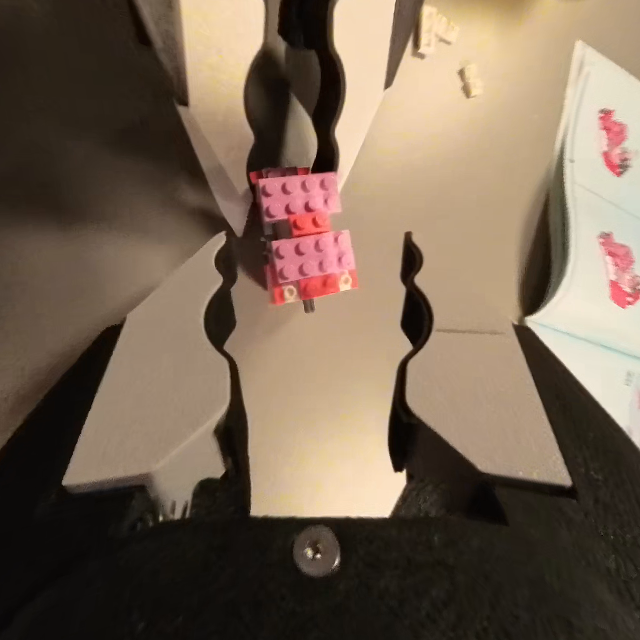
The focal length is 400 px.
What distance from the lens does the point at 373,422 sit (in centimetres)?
21.6

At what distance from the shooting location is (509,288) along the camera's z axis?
9.54 inches

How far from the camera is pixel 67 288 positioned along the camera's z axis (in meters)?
0.16

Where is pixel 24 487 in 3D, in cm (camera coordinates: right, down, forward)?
(-4.4, 2.4, 6.5)

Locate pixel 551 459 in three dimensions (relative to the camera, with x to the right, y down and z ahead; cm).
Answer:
(3.7, 2.1, 6.8)

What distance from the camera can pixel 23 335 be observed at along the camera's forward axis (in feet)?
0.51

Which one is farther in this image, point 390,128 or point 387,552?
point 390,128

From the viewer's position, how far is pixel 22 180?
14.9cm

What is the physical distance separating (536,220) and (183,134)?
21.1 centimetres

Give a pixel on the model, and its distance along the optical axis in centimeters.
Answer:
(307,243), 15.0 centimeters

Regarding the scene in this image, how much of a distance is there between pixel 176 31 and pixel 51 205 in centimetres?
8.8

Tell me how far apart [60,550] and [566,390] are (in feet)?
0.28

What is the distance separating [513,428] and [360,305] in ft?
0.45

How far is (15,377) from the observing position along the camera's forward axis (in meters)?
0.16

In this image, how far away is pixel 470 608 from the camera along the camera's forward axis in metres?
0.05

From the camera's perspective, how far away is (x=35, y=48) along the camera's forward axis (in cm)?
14.5
